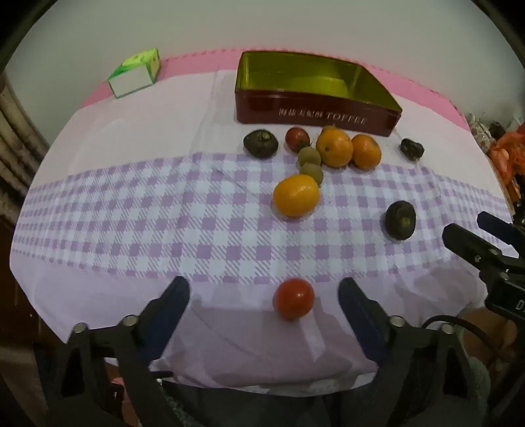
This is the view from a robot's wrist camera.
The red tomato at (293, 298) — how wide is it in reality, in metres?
About 0.031 metres.
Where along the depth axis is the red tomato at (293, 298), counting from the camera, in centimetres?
Looks like 12.8 centimetres.
